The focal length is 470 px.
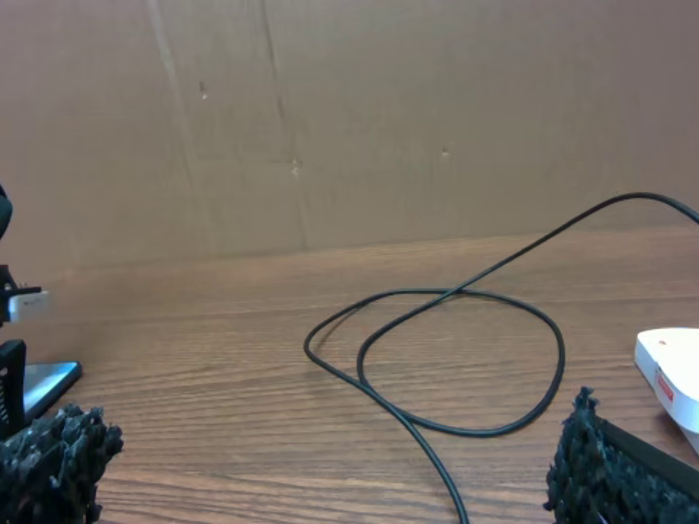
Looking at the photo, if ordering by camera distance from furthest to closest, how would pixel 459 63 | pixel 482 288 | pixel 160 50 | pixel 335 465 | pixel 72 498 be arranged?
pixel 160 50, pixel 459 63, pixel 482 288, pixel 335 465, pixel 72 498

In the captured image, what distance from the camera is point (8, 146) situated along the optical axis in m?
0.663

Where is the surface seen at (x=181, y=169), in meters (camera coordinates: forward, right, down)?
(0.641, -0.231, -0.127)

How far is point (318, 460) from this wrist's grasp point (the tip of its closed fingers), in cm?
25.3

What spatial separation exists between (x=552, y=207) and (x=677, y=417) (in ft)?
1.159

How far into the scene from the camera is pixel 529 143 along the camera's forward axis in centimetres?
56.4

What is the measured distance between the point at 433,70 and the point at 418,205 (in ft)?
0.539

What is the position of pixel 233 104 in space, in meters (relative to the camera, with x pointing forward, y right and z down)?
(0.593, -0.147, -0.201)

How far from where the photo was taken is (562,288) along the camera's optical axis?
18.75 inches

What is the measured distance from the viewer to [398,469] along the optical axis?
0.310 metres

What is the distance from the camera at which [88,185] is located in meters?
0.671

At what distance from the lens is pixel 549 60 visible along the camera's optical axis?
1.719 ft

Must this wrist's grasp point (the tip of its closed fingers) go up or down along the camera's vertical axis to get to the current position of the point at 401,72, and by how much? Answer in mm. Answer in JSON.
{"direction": "up", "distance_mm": 256}

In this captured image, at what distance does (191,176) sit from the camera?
64.2cm

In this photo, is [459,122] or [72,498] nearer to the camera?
[72,498]

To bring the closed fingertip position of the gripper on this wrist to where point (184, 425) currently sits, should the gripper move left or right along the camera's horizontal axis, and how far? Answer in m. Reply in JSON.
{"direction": "left", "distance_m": 0.130}

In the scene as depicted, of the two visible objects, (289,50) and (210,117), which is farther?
(210,117)

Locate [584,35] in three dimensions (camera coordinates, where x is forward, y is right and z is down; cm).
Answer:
(50.9, 25.2, -24.2)

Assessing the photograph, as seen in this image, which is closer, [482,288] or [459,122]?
[482,288]

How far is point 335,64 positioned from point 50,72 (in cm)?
38.5

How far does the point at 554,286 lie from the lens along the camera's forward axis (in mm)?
484

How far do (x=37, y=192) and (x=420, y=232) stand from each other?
1.866 ft

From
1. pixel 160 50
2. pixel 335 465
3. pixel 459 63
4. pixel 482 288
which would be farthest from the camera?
pixel 160 50

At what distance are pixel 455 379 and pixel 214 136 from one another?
0.436m

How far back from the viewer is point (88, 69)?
60.1 centimetres

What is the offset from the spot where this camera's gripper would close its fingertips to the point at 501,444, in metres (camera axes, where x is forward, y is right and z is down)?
(0.222, 0.104, 0.087)

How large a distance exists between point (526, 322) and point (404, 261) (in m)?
0.188
